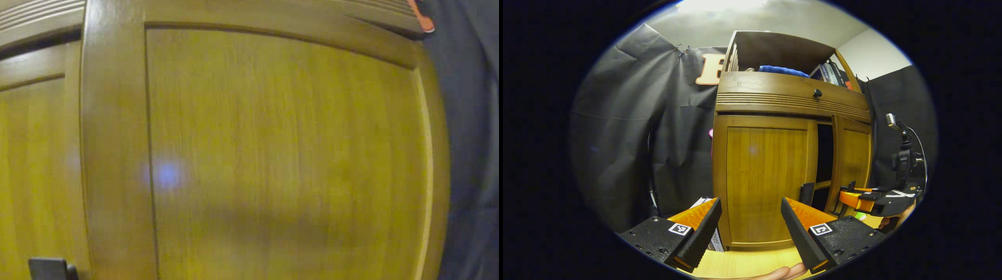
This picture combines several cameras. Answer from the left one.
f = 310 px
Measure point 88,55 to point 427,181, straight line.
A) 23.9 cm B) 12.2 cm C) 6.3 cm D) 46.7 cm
A
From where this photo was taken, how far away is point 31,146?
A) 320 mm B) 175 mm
B
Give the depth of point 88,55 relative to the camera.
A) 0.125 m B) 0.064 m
A
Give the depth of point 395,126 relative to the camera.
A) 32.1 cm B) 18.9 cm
B
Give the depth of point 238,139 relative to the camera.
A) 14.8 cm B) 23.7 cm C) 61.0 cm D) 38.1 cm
A
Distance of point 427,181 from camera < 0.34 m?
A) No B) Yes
B
